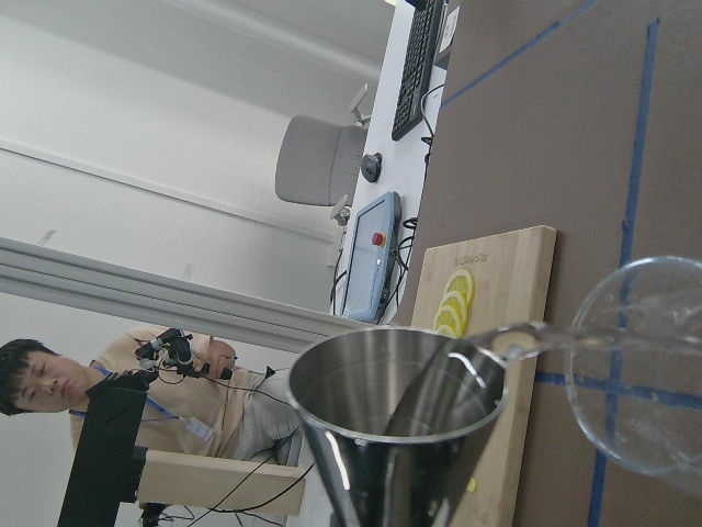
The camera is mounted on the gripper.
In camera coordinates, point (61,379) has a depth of 1.62 m.
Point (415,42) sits 1.29 m from the camera.
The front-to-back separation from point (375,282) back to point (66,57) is 1.39 m.
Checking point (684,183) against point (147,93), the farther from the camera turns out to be point (147,93).
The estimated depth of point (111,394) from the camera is 1.18 m.
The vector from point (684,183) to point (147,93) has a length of 2.69 m.
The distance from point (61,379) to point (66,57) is 1.70 m.
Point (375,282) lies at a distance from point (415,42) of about 0.64 m.
